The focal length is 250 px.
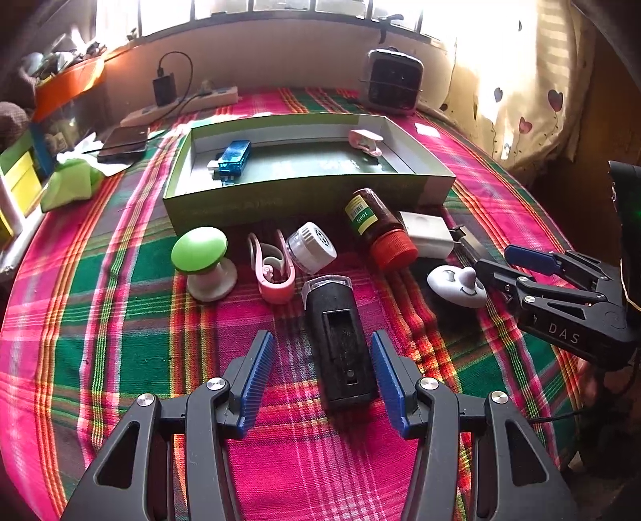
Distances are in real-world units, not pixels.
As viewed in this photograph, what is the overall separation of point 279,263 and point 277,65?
568 mm

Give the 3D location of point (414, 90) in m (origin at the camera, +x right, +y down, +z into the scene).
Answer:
(0.181, -0.348, 0.354)

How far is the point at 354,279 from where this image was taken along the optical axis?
15.7cm

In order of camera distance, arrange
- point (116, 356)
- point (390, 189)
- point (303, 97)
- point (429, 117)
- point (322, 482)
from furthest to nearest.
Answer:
point (429, 117), point (303, 97), point (390, 189), point (116, 356), point (322, 482)

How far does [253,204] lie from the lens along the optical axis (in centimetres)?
16.2

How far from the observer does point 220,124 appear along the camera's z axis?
225 millimetres

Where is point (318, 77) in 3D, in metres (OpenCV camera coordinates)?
(-0.004, -0.481, 0.471)

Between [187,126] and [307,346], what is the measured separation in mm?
388

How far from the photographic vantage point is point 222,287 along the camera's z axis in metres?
0.140

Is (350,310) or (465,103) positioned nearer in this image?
(350,310)

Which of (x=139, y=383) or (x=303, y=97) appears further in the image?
(x=303, y=97)

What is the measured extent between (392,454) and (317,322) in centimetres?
8.0

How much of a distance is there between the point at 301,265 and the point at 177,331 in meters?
0.084

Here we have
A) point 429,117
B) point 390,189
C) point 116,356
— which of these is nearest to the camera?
point 116,356

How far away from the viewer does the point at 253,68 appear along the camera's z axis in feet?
1.378

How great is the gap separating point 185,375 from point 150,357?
26mm

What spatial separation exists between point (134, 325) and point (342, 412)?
0.133 meters

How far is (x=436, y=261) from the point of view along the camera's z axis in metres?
0.174

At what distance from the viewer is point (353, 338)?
0.115 m

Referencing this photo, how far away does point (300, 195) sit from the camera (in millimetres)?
168

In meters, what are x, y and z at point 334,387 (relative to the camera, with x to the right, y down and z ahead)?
(0.007, 0.052, 0.103)

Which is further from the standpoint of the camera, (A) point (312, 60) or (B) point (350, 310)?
(A) point (312, 60)

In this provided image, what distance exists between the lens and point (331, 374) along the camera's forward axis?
0.106m
